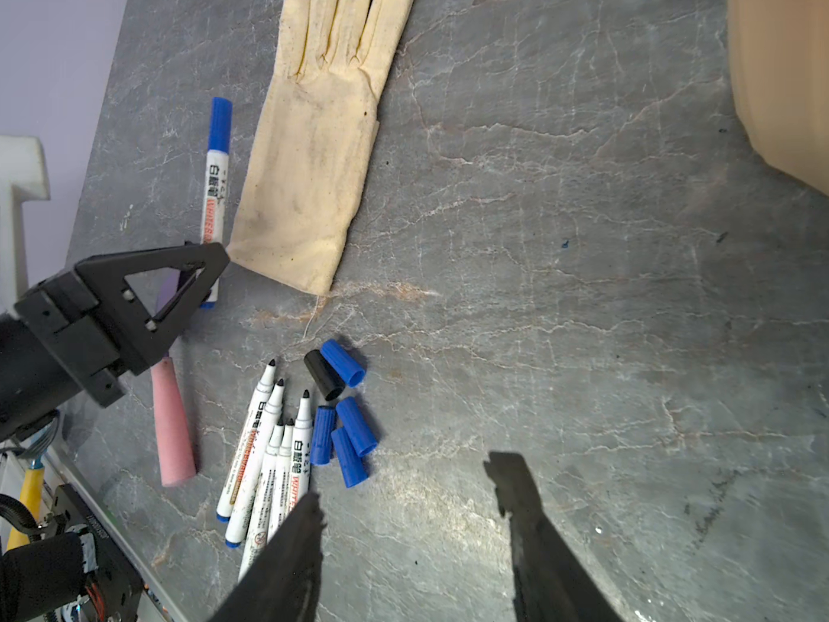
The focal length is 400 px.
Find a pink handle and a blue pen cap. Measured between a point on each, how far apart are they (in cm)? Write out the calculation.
Pink handle: at (173, 441), depth ≈ 33.9 cm
Blue pen cap: at (220, 106), depth ≈ 27.7 cm
Difference across the image ≈ 25.1 cm
Depth difference = 33.9 − 27.7 = 6.2 cm
Straight-line distance = √(difference across the image² + depth difference²) = √(25.1² + 6.2²) = 25.9 cm
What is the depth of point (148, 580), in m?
0.367
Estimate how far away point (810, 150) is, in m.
0.131
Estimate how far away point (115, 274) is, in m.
0.237
